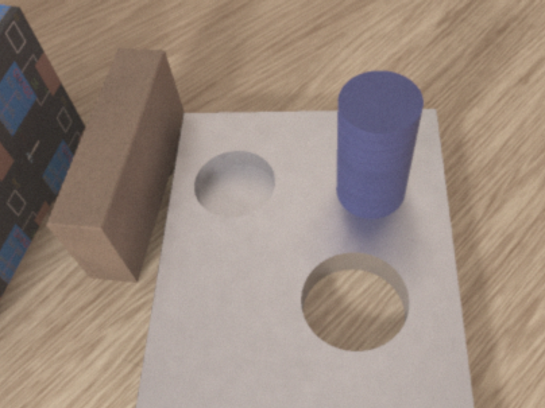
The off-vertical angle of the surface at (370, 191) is 0°.
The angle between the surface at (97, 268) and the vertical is 0°.
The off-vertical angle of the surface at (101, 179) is 90°.
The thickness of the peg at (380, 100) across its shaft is 0.038 meters.
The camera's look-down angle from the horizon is 56°.
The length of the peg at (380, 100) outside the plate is 0.069 meters.
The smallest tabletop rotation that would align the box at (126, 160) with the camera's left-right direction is 81°.
